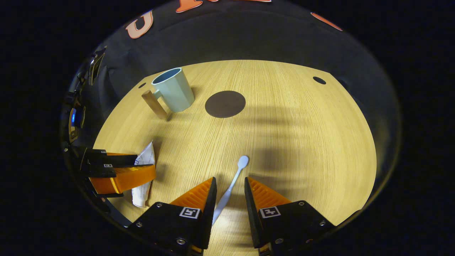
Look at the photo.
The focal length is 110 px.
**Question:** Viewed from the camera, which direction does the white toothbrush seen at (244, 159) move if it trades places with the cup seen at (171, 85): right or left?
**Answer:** Left.

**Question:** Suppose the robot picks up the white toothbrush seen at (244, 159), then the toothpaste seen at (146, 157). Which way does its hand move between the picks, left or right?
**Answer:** Left.

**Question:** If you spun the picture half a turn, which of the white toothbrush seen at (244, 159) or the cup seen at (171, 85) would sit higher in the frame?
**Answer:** The white toothbrush.

